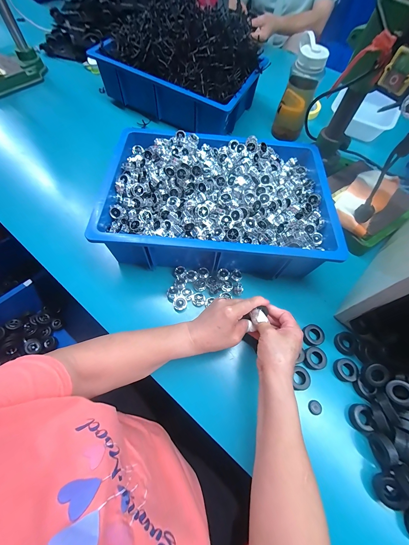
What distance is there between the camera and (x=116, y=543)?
177mm

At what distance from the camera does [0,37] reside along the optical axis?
1.270 meters

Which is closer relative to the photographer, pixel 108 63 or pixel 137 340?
pixel 137 340

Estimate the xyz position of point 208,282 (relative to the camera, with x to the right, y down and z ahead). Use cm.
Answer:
(0.8, 2.0, 45.2)

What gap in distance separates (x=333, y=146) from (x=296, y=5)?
1.129m

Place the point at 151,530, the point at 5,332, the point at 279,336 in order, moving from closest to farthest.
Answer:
the point at 151,530
the point at 279,336
the point at 5,332

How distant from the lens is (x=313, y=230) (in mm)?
434

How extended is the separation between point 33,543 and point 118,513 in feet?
0.232

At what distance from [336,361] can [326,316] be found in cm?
9.1

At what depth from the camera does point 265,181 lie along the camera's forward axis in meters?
0.451

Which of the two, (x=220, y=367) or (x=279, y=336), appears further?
(x=220, y=367)

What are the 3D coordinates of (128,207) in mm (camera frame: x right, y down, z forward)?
(-150, -129, 438)

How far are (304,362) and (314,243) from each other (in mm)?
226

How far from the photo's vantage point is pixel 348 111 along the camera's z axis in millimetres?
499

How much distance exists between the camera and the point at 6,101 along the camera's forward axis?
2.622 feet

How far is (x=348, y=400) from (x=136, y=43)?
39.57 inches

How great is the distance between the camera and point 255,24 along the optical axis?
0.910 metres

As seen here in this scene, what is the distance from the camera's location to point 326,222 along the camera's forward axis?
441mm

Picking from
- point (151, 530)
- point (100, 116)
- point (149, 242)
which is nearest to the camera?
point (151, 530)

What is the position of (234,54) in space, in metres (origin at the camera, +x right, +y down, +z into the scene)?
(0.083, -0.613, 0.625)

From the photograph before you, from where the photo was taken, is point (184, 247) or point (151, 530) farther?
point (184, 247)

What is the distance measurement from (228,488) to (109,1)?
68.57 inches

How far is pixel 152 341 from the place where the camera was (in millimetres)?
346
